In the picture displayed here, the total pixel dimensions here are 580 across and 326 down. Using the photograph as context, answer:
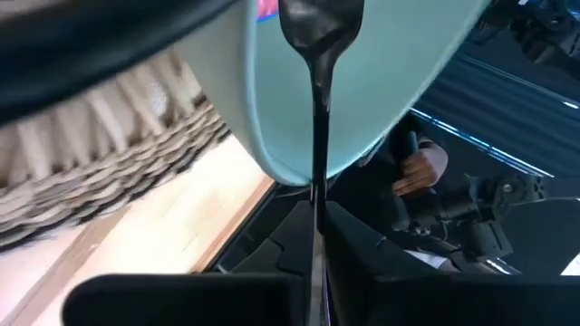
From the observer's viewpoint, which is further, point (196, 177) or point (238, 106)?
point (196, 177)

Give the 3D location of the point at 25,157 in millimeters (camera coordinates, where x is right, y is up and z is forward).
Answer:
(-90, 3, 98)

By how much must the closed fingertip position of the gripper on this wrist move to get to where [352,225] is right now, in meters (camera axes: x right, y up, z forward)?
(0.007, 0.002, -0.027)

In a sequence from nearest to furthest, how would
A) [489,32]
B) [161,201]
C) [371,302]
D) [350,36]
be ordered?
1. [371,302]
2. [350,36]
3. [161,201]
4. [489,32]

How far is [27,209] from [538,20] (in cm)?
71.9

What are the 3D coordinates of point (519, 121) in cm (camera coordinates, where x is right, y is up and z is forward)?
(142.2, 27.5, 181.5)

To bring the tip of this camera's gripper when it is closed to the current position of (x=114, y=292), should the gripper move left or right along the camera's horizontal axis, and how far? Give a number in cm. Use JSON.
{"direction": "left", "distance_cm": 3.1}

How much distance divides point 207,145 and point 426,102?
216.2 cm

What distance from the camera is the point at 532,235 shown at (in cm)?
149.4

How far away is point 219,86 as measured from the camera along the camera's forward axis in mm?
76

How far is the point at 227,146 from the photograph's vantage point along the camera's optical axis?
191 mm

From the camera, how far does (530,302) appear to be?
0.035m

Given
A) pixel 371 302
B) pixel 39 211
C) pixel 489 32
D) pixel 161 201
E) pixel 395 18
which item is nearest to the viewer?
pixel 371 302

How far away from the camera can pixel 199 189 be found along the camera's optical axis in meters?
0.194

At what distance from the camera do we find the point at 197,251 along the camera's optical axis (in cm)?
23.7

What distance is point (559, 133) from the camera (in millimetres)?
1725

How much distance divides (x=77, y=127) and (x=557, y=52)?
27.70 inches

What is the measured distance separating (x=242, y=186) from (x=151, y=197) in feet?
0.269

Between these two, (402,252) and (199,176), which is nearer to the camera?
(402,252)

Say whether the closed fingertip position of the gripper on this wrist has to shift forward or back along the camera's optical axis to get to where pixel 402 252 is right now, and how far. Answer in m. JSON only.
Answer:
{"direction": "back", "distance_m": 0.042}

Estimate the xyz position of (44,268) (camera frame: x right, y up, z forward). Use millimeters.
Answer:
(-114, -48, 134)

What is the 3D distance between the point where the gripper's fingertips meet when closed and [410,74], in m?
0.079

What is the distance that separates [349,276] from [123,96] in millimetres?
104

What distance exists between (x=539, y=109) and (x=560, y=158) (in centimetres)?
32.5

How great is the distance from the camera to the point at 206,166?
186 mm

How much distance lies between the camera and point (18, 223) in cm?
11.1

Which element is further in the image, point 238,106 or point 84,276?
point 84,276
